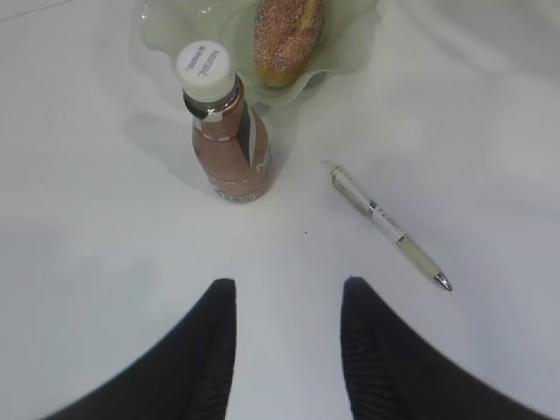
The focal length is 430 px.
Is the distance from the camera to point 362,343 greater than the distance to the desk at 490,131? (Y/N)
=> N.
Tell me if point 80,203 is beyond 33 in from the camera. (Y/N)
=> N.
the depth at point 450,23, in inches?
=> About 17.2 in.
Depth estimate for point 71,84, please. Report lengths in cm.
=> About 43.8 cm.
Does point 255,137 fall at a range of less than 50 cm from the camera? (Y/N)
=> Y.
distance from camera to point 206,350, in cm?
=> About 8.2 cm.
